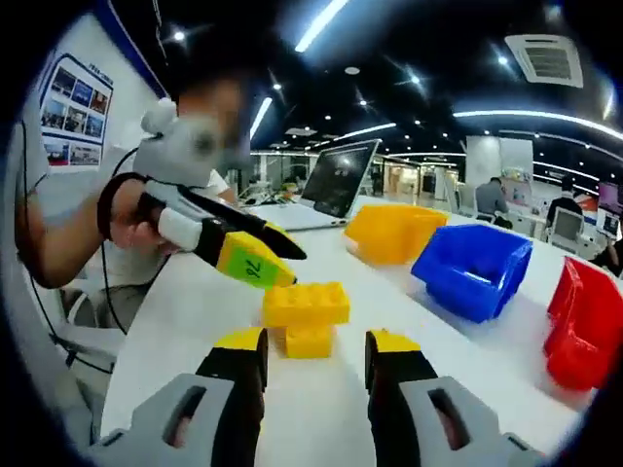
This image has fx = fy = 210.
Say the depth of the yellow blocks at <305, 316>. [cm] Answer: It's roughly 13.5 cm from the lens.
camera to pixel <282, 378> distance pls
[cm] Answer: That's 11.3 cm.
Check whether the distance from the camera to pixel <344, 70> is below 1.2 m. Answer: nope
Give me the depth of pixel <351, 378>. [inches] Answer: Somewhere near 4.5 in.
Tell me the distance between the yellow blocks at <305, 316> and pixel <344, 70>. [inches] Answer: Roughly 139.1 in.
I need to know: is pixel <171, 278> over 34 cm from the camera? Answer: nope
